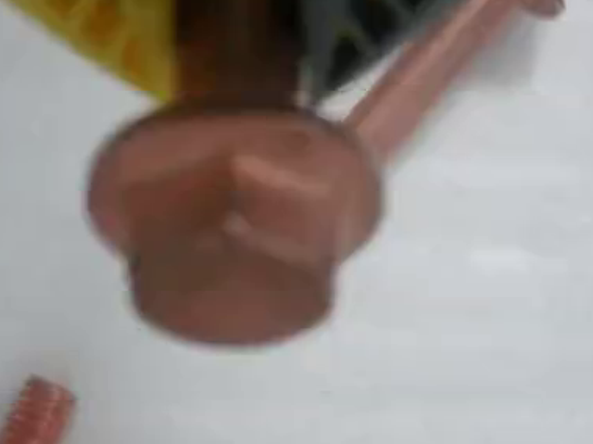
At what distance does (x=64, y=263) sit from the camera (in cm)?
24.0

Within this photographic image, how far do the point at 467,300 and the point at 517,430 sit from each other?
44 millimetres

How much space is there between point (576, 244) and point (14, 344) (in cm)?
19.0

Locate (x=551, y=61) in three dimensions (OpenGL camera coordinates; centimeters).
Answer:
(8.2, 5.2, -23.7)

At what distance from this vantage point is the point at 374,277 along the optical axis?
0.775 feet

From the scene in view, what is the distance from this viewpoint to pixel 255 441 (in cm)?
23.6

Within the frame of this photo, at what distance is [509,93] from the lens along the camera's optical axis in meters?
0.237

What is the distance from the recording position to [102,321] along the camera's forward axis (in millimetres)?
239

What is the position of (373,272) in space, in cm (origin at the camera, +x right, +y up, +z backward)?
(2.5, -1.7, -23.6)

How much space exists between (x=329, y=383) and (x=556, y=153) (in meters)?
0.104

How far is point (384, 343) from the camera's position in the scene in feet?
0.773

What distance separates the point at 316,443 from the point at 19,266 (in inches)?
4.64

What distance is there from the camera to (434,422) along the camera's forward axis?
0.769 ft

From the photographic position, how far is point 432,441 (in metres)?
0.234

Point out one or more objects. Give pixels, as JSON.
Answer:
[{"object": "copper bolt", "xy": [232, 218]}]
